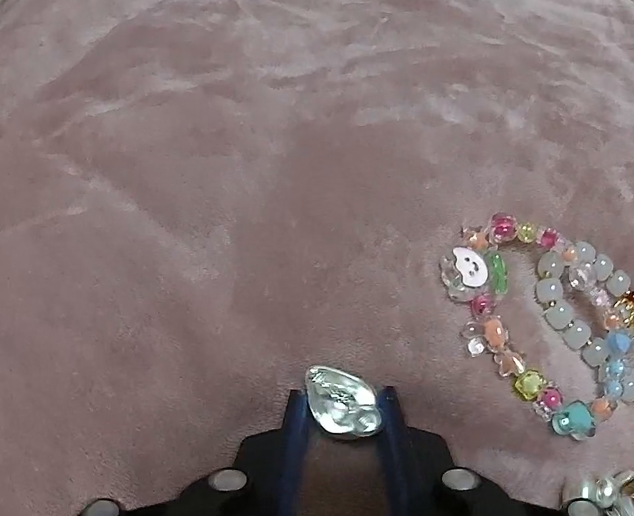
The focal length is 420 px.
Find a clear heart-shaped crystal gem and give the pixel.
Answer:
(340, 402)

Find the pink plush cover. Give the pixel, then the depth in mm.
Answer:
(197,172), 158 mm

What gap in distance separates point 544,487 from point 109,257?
0.163m

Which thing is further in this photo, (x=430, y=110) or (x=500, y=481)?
(x=430, y=110)

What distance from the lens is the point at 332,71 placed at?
0.648 ft

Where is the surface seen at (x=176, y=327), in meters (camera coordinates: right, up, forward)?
(-0.045, -0.021, 0.126)

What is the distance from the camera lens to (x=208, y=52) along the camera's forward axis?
20.4 centimetres

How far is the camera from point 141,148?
16.4 cm

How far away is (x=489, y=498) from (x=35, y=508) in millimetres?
131

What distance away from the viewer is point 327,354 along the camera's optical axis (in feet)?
0.399

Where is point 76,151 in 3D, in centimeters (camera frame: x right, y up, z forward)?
(-10.9, 5.1, 16.3)

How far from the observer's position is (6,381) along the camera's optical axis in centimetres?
11.1

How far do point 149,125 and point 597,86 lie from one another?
0.837 ft

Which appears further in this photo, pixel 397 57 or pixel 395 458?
pixel 397 57

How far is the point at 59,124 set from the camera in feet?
0.571

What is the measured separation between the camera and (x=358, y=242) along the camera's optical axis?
0.467 feet

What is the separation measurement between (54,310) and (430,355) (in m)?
0.129

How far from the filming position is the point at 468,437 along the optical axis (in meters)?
0.107
